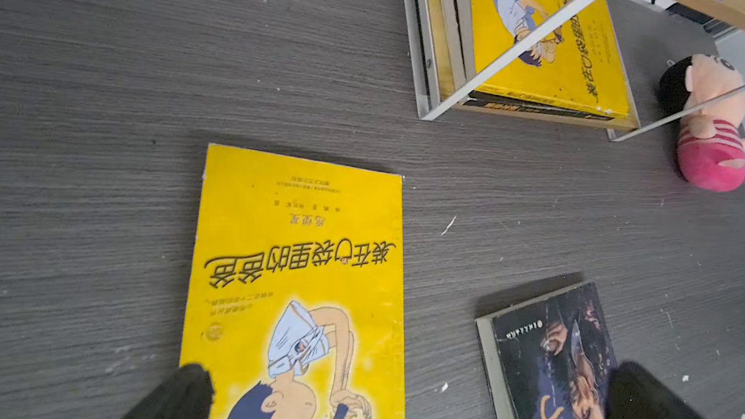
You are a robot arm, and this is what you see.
On which side of the yellow book at [570, 72], left or right as the camera sees it, should a brace go so it doesn't tip when the gripper pushes it sideways?
[a] right [b] left
[a] right
Is the gripper's horizontal pixel coordinate smaller or larger than the yellow book at [570, 72]'s, when x is measured from the left edge of the camera image?
[a] larger [b] smaller
[b] smaller
